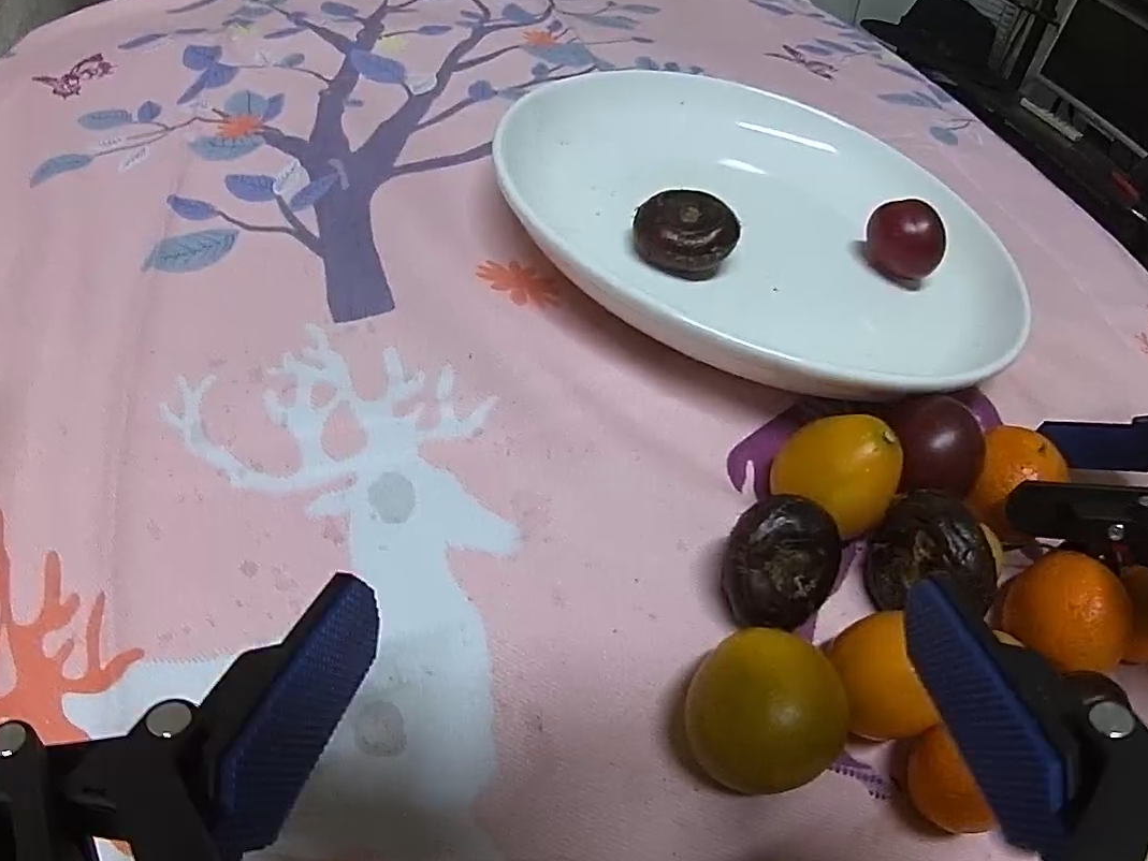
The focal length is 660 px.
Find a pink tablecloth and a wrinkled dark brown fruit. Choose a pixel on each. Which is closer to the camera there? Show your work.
Pink tablecloth: at (220, 360), depth ≈ 19.0 cm
Wrinkled dark brown fruit: at (685, 234), depth ≈ 25.2 cm
Comparison: 19.0 < 25.2
Answer: pink tablecloth
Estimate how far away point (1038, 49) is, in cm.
125.7
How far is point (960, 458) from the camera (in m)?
0.195
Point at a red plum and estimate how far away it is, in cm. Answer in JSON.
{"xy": [904, 238], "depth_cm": 28.6}
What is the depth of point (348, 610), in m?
0.099
